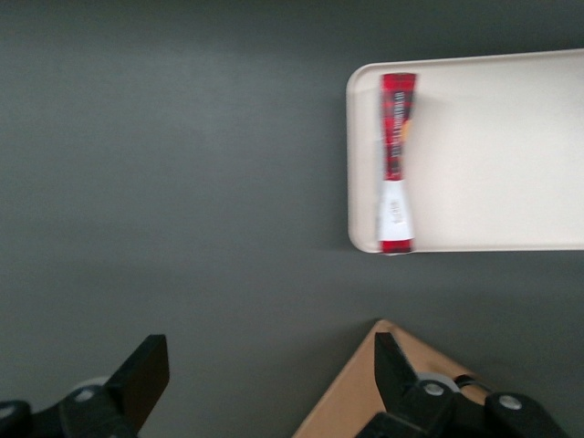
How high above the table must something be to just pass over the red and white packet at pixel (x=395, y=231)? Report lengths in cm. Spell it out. eleven centimetres
